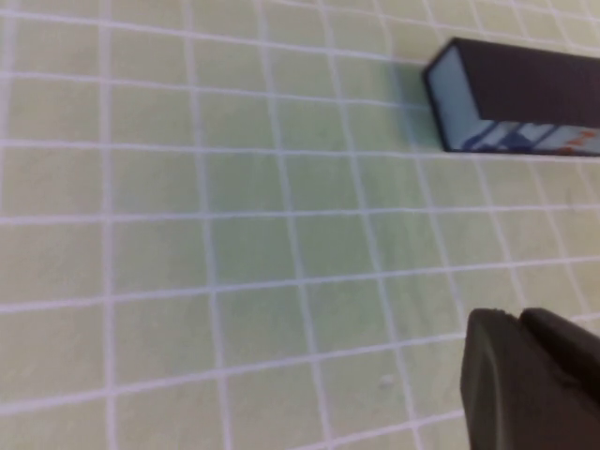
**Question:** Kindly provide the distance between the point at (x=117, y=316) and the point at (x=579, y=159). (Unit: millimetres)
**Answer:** 334 millimetres.

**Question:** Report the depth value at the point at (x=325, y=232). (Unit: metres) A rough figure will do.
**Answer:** 0.30 metres.

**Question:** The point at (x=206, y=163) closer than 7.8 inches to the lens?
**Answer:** No.

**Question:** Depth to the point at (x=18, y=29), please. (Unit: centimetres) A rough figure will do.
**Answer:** 30 centimetres.

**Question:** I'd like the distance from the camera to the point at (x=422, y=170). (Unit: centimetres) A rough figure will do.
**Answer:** 35 centimetres.

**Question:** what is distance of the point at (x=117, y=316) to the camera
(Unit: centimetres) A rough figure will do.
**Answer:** 25 centimetres.

